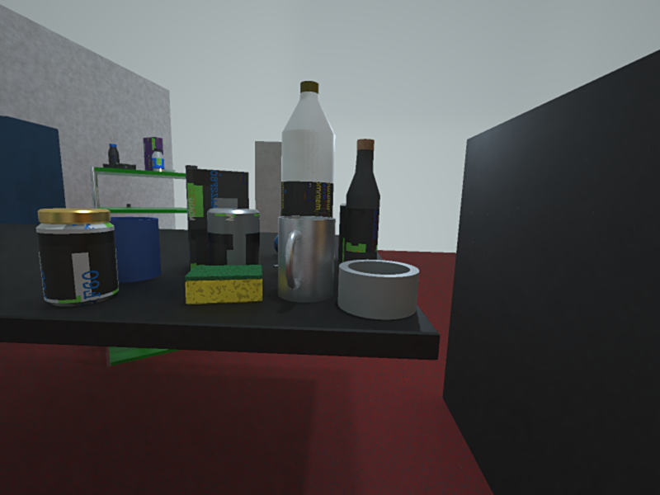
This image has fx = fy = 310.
farther item, the bottle near (308, 158) vs the mug near (306, 258)	The bottle.
nearer to lens (pixel (267, 452) / pixel (226, 205))	Pixel (226, 205).
pixel (58, 293) range from camera	34 centimeters.
camera-nearest of pixel (295, 189) and pixel (181, 244)	Pixel (295, 189).
pixel (295, 189) / the bottle near (308, 158) distance	5 centimeters.
pixel (634, 127) distance from lens	48 centimeters.
viewer distance to pixel (238, 265)	43 centimeters.
